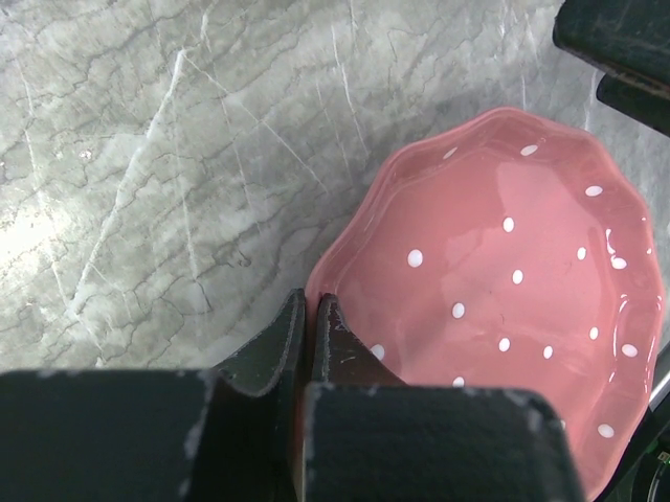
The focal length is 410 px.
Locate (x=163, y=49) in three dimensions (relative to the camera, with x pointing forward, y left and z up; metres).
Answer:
(0.133, 0.056, 0.067)

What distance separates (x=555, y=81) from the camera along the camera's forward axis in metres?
0.199

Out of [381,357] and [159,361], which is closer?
[159,361]

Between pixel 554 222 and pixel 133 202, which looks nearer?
pixel 133 202

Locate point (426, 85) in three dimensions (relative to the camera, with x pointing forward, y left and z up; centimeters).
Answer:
(17.1, -3.9, 7.1)

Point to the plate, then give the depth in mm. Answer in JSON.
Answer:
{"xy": [503, 272], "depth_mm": 187}

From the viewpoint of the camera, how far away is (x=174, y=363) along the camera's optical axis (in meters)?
0.143

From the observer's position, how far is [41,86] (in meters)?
0.121

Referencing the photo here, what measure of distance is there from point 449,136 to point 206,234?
0.319 feet

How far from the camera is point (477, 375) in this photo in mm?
189

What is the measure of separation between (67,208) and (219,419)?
11.6 cm

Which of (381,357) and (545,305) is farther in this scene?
(545,305)

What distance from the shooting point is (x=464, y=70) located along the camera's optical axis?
17.8 cm

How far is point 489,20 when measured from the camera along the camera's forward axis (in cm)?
18.1

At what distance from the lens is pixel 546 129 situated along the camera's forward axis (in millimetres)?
169

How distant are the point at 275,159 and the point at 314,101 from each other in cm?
2.7

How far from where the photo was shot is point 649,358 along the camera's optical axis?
0.210 meters

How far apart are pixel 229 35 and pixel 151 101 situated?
0.118 feet
